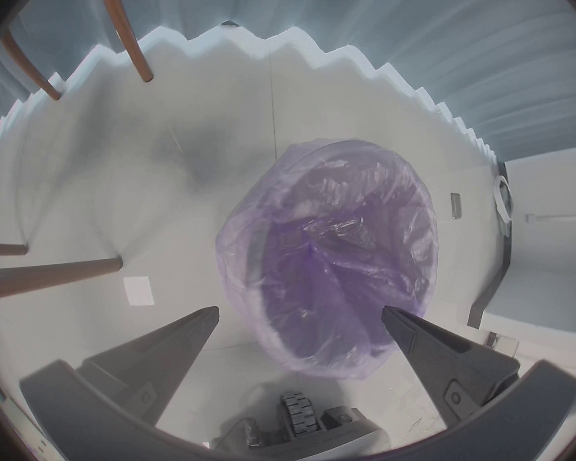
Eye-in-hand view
How far does pixel [293, 129] lie from the point of view of this shot in centimetres?
Close to 37.3 cm.
Could you check if pixel [202, 295] is closer to the camera than 60 cm?
yes
Find the depth of pixel [213, 111]. I need it in centimetres.
Depth: 32.2 cm.
From where the camera stands, is pixel [380, 371] or pixel [237, 189] closer?
It's pixel [237, 189].
How far into the scene is pixel [246, 135], counting from the camera in centimetres?
About 34.4 cm.
